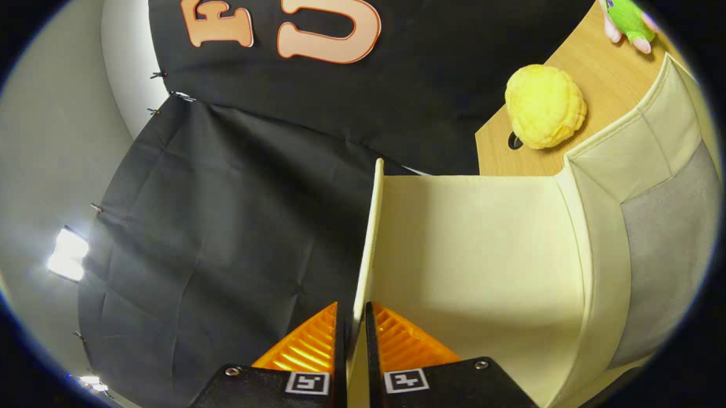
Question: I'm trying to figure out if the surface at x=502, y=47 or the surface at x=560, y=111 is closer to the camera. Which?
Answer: the surface at x=560, y=111

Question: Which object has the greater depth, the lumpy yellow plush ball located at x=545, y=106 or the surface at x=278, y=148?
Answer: the surface at x=278, y=148

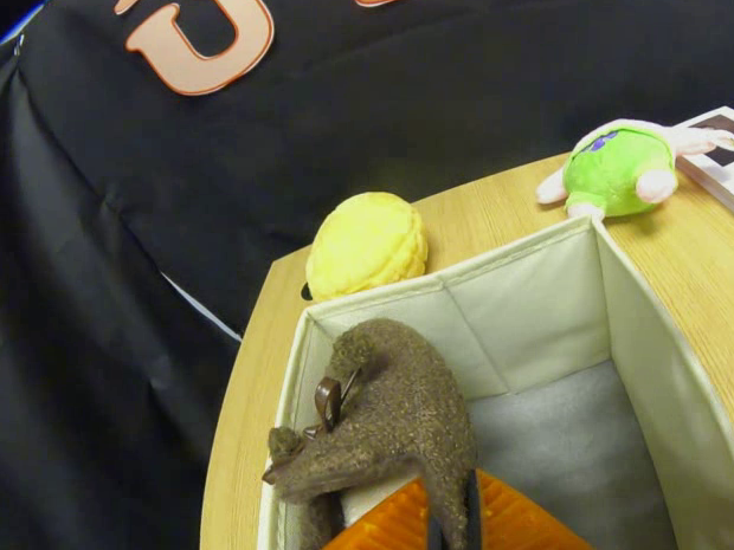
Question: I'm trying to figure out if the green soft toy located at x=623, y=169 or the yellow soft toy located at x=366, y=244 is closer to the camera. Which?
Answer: the green soft toy

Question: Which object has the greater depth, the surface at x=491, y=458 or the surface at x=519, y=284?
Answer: the surface at x=491, y=458

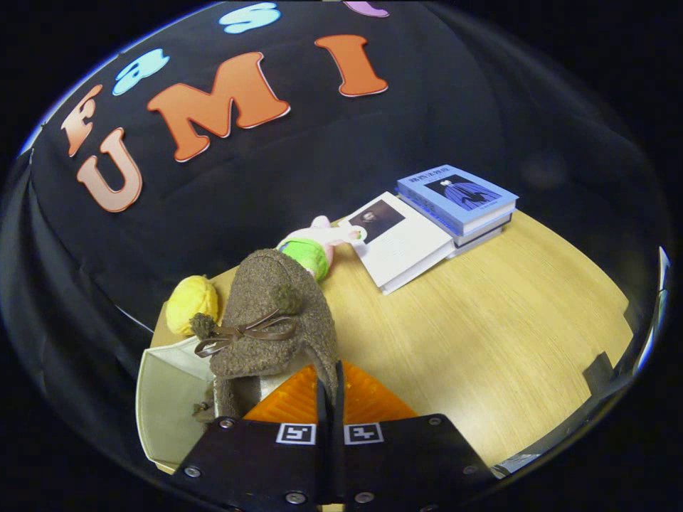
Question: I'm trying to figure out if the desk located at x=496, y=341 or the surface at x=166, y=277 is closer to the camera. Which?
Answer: the desk located at x=496, y=341

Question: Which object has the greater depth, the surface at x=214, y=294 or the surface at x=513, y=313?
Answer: the surface at x=214, y=294

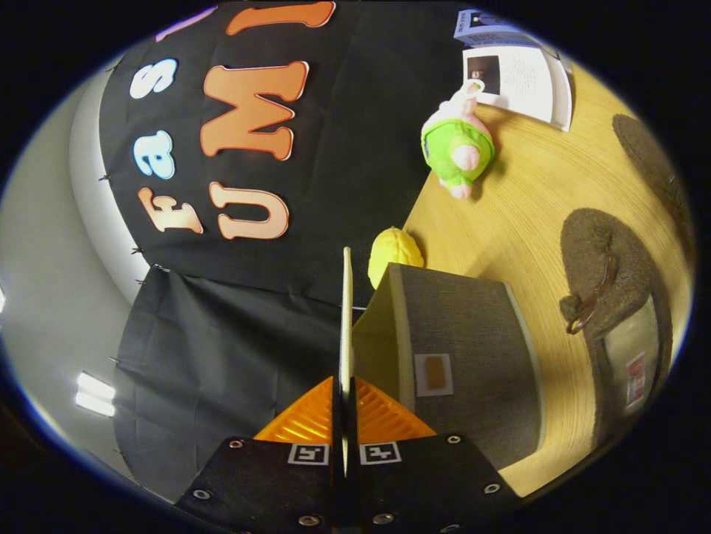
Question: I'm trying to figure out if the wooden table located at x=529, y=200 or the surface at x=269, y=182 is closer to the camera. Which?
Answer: the wooden table located at x=529, y=200

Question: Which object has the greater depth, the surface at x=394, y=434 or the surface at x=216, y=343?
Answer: the surface at x=216, y=343

